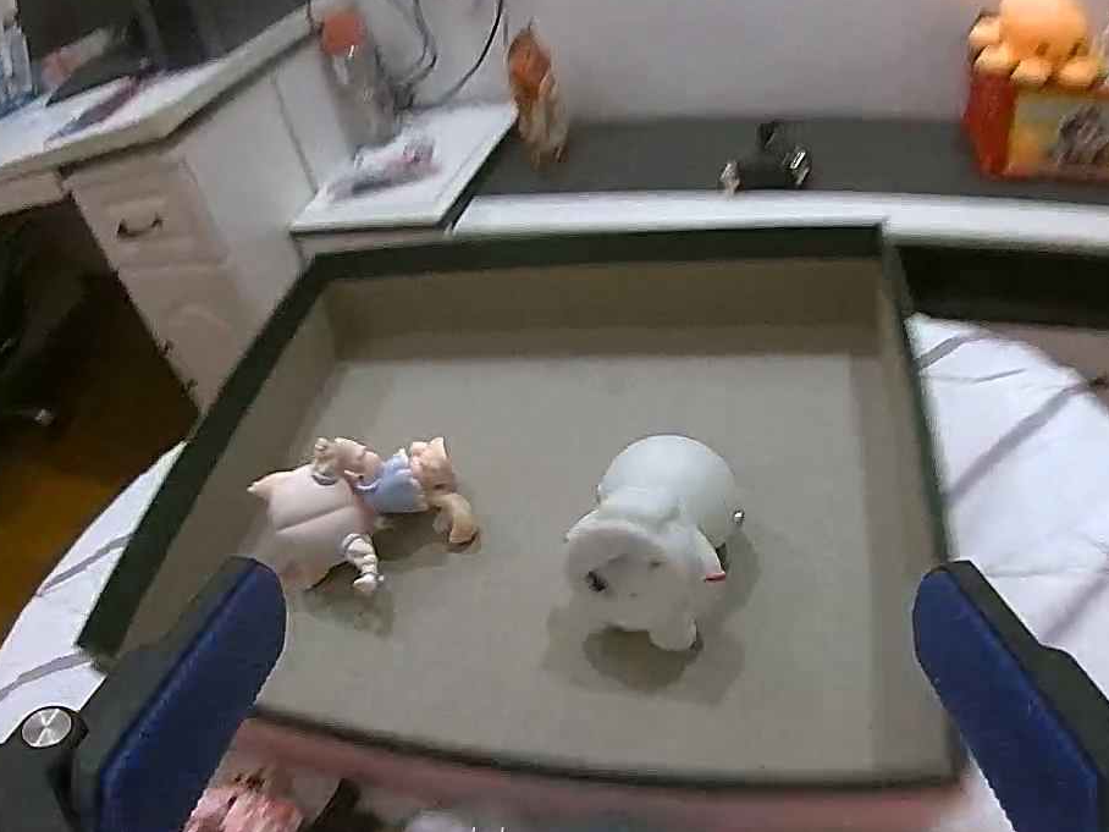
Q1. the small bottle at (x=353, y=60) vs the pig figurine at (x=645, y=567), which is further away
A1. The small bottle is farther.

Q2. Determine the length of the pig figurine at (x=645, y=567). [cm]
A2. It measures roughly 6.6 centimeters.

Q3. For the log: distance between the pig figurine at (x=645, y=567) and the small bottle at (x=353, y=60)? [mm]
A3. Around 1239 millimeters, point to point.

